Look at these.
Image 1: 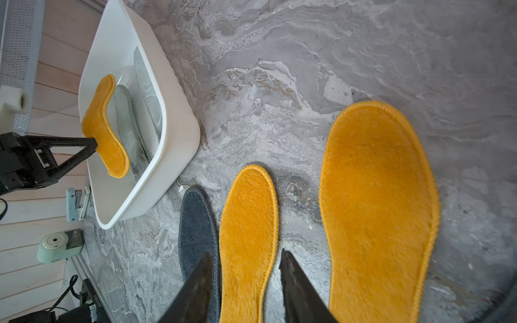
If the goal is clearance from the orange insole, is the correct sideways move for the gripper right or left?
left
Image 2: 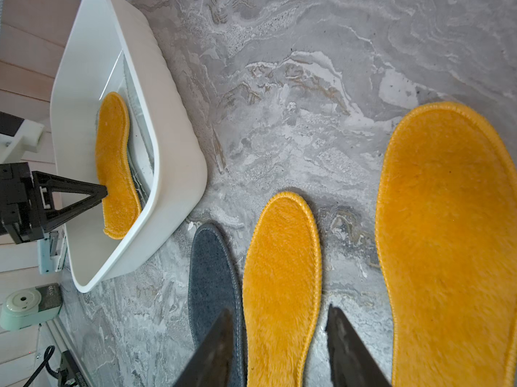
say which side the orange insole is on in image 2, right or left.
right
